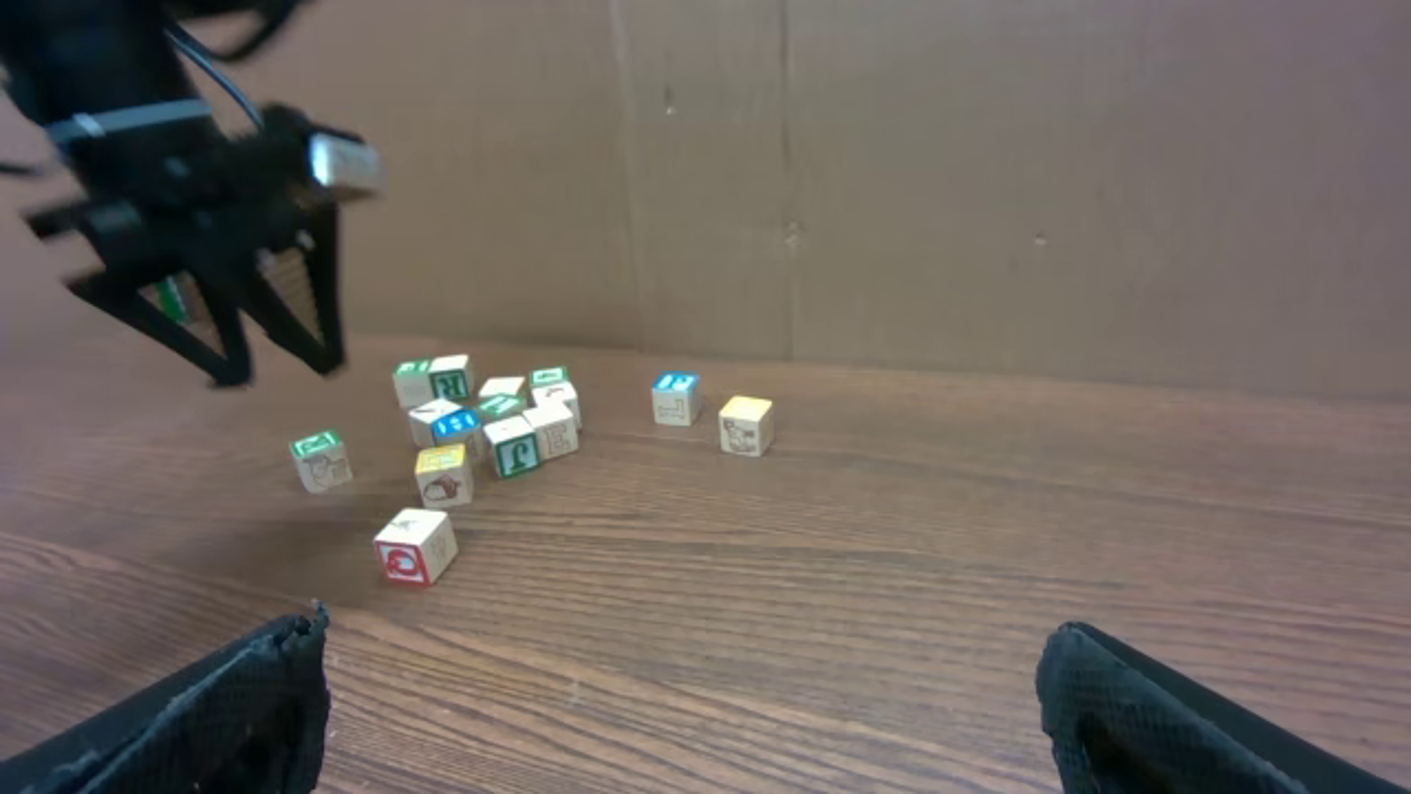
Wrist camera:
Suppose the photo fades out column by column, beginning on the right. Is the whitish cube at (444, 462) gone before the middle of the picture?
no

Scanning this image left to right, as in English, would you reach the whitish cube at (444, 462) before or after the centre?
before

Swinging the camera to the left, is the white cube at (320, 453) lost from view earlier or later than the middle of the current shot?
later

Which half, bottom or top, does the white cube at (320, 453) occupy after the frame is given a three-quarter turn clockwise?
bottom

